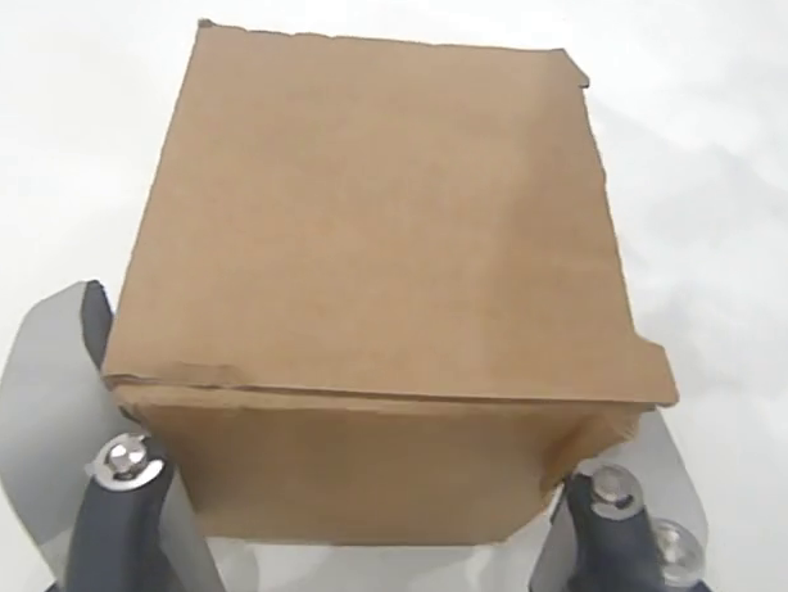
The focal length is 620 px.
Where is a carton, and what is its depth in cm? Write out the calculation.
Location: (384, 245)
Endpoints: (125, 274), (631, 313)
Apparent size = √((631 - 125)² + (313 - 274)²) = 508 px
Real size ≈ 7.8 cm
Depth = focal length · real size / apparent size = 620 · 7.8 / 508 = 9.5 cm
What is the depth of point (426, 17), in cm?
27.3
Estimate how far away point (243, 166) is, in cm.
10.6
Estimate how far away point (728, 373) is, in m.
0.19
